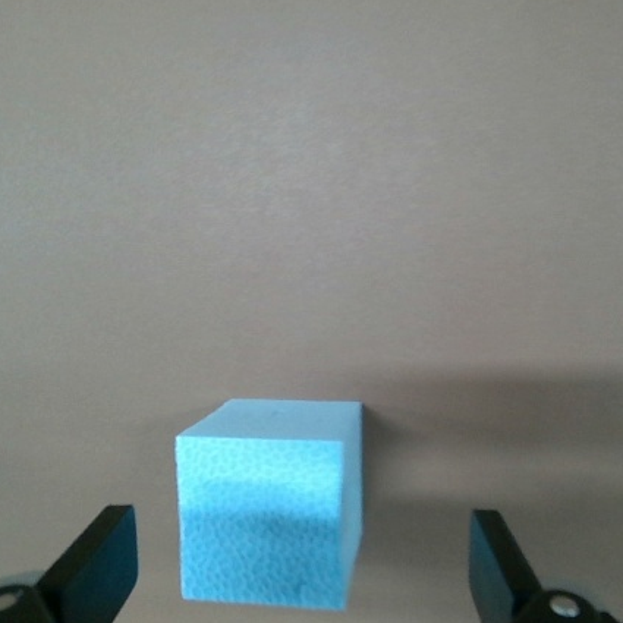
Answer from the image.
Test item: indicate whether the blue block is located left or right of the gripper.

left

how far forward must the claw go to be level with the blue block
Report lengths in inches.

roughly 0.6in

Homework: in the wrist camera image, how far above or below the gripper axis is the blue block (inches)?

0.4in up

